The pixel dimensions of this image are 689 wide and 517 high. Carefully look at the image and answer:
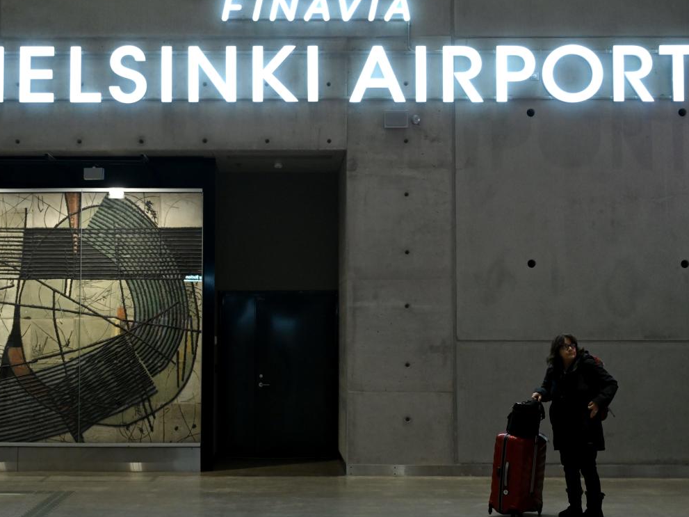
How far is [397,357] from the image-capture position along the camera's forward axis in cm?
984

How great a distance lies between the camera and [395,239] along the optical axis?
9933 mm

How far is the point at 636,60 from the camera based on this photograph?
10097 mm

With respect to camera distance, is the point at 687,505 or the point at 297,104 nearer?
the point at 687,505

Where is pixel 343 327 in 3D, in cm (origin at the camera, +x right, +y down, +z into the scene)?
(-1, 79, 1048)

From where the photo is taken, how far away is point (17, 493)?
28.0ft

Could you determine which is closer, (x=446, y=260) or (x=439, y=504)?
(x=439, y=504)

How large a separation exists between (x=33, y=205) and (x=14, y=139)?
788mm

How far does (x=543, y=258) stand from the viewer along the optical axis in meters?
9.93

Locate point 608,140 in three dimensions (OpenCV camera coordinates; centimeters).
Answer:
(285, -128, 1006)

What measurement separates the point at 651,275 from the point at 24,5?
7386 mm

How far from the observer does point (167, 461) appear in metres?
10.0

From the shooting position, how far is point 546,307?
32.4 ft

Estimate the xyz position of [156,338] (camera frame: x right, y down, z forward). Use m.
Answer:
(-2.10, 0.89, 10.16)

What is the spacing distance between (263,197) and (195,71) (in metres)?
2.67

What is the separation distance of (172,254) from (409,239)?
8.74 feet

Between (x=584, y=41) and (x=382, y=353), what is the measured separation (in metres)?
4.04

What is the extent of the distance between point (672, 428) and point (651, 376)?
1.91 ft

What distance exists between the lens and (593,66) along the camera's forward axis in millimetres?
10064

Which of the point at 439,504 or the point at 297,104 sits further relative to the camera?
the point at 297,104

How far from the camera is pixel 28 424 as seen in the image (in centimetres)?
1003
